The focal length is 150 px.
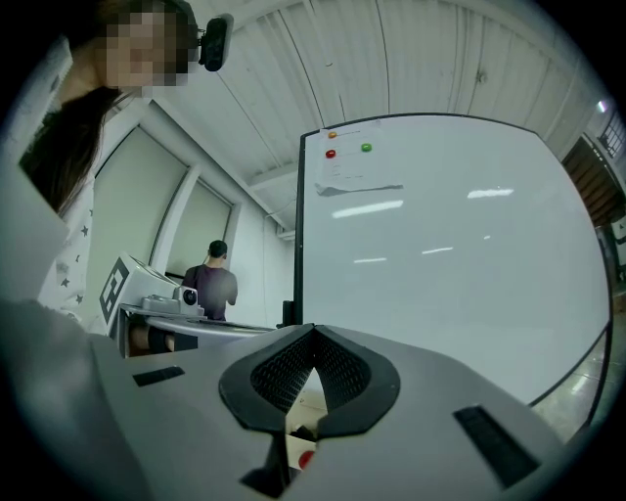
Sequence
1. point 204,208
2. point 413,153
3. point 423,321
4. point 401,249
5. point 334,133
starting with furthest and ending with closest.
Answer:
1. point 204,208
2. point 334,133
3. point 413,153
4. point 401,249
5. point 423,321

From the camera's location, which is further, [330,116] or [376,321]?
[330,116]

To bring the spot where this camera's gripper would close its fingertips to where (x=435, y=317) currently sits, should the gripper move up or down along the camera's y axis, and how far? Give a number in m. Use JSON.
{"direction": "down", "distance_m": 0.061}

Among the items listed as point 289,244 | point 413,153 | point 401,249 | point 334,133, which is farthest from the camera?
point 289,244

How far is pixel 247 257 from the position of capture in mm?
2017

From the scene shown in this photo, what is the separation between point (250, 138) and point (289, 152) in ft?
1.49

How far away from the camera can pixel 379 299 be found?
234 millimetres

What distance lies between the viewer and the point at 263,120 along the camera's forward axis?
115.6 cm

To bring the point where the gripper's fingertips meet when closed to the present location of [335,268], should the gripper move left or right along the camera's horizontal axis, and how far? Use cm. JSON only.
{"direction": "right", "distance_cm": 4.8}

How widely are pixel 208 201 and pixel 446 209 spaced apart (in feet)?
7.07

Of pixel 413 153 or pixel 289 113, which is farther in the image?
pixel 289 113

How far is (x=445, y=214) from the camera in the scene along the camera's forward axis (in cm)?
23.3

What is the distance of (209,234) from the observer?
1.60 meters

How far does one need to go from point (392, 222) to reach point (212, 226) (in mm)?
1996

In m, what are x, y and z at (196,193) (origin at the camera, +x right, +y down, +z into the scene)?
(-1.391, -0.661, 1.421)

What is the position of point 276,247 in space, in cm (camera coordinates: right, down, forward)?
(-69.4, -3.7, 270.0)

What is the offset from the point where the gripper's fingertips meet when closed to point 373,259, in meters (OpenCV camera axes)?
(0.116, -0.033, 0.152)

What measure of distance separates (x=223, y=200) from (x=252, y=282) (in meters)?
1.24

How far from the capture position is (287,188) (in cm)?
200.5

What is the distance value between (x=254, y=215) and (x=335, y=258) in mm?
2200

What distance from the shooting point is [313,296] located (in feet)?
0.90

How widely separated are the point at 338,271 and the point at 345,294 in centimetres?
4.3

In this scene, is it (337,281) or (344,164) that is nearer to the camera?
(337,281)

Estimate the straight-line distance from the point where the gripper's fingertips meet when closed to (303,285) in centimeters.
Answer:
18.3

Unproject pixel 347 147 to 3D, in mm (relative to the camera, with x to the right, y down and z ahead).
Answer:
(98, -293, 371)

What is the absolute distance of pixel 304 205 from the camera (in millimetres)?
347

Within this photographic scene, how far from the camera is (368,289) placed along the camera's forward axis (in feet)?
0.81
